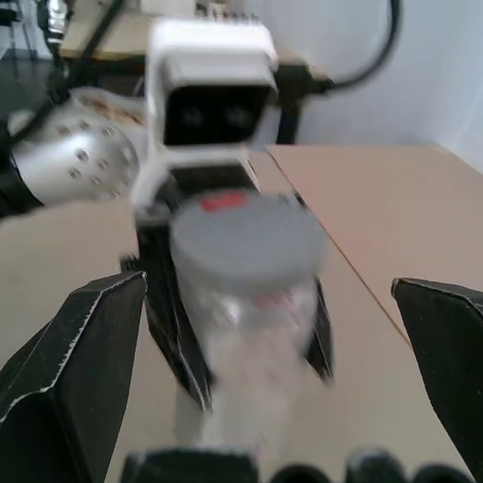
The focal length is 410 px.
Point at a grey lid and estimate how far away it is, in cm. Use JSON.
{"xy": [244, 242], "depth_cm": 12.7}
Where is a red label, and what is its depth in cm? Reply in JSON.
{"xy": [230, 199], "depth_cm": 14.6}
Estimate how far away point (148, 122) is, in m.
0.18
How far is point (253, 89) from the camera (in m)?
0.15
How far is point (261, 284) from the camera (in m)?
0.12
